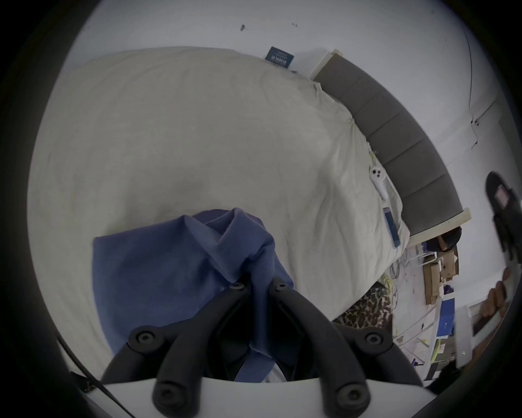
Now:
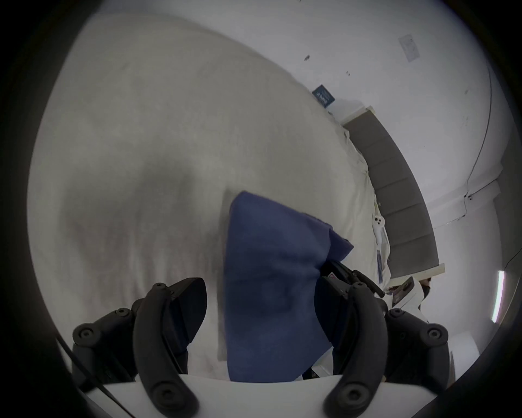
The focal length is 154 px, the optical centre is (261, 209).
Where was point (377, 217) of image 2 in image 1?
[375, 169]
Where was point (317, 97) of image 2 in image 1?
[272, 60]
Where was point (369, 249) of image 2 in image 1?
[368, 213]
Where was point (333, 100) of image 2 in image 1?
[292, 57]
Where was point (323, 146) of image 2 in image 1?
[268, 112]
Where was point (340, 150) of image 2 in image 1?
[304, 107]
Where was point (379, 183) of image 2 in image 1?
[369, 128]
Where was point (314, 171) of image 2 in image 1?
[242, 151]
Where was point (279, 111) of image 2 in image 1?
[189, 105]
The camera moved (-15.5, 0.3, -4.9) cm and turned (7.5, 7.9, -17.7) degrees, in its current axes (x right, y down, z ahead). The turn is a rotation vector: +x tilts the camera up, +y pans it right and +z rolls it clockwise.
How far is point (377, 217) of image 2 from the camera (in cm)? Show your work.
Same point in image 1: (375, 169)
Lens distortion: too large to triangulate
Depth ≈ 57.5 cm
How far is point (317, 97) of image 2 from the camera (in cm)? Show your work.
Same point in image 1: (272, 60)
Lens distortion: too large to triangulate
Depth ≈ 88.1 cm
